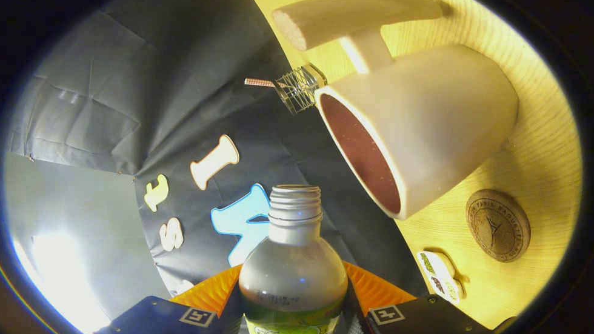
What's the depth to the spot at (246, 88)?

830 mm

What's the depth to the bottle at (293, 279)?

80 mm

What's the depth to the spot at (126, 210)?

1049 mm

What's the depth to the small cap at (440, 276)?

203 mm

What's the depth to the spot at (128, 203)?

1061 mm

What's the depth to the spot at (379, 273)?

463 mm

